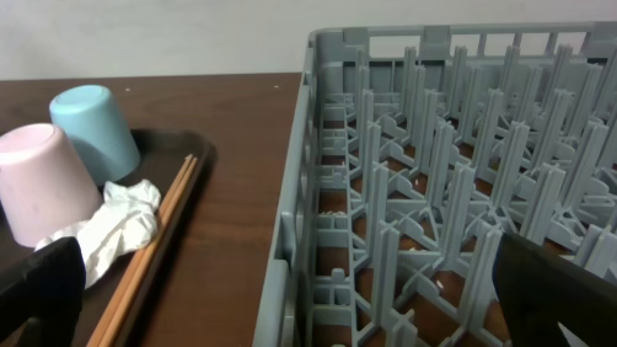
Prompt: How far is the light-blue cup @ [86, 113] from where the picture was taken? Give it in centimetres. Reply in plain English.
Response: The light-blue cup @ [86, 113] is at a depth of 36.6 centimetres.

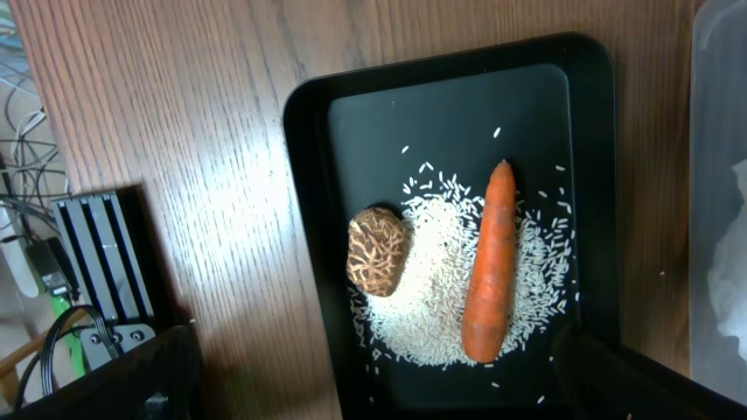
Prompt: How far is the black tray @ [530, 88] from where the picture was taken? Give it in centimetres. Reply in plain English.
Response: The black tray @ [530, 88] is at a depth of 23.9 centimetres.

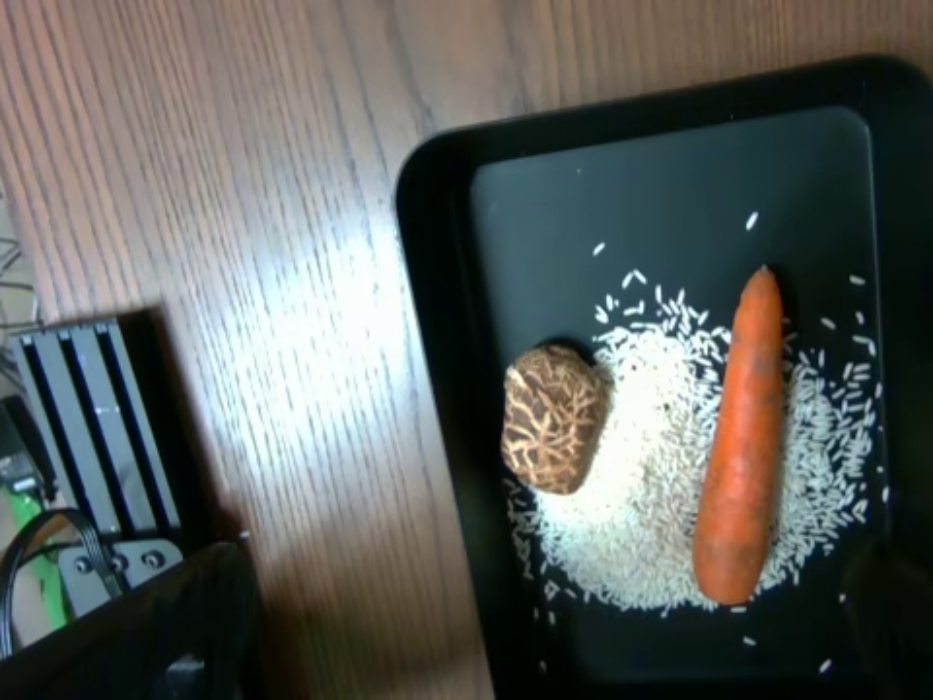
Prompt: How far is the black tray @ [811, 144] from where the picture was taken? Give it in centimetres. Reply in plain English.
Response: The black tray @ [811, 144] is at a depth of 23.9 centimetres.

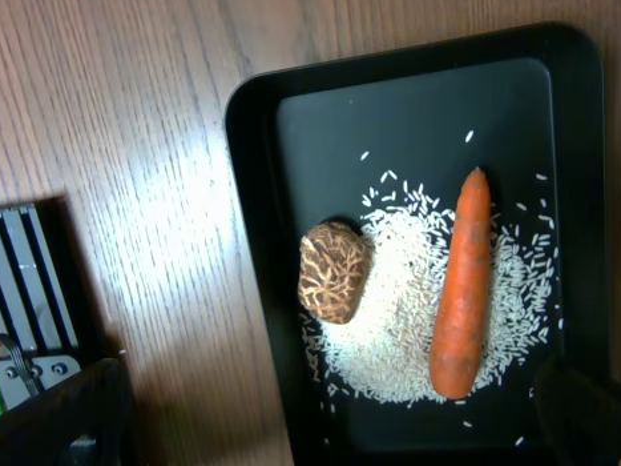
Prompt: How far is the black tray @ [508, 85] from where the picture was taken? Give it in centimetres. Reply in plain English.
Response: The black tray @ [508, 85] is at a depth of 23.7 centimetres.

